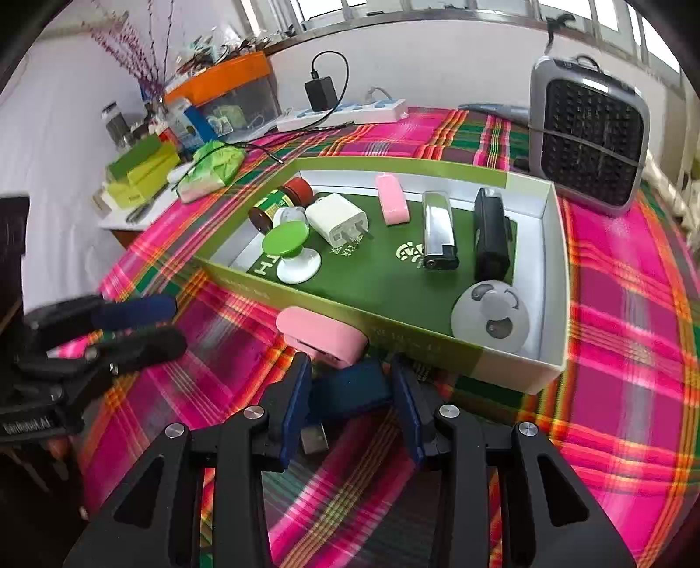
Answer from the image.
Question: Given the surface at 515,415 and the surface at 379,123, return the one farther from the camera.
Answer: The surface at 379,123 is more distant.

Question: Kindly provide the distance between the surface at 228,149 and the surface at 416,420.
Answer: Estimated: 463 mm.

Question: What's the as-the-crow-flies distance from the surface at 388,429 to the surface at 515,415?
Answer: I get 62 mm.

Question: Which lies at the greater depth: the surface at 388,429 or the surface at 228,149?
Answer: the surface at 228,149

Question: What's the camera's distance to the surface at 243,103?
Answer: About 503 mm.

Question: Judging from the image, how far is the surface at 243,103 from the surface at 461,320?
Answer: ~685 mm

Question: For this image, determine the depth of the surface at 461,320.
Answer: Maybe 126 mm.

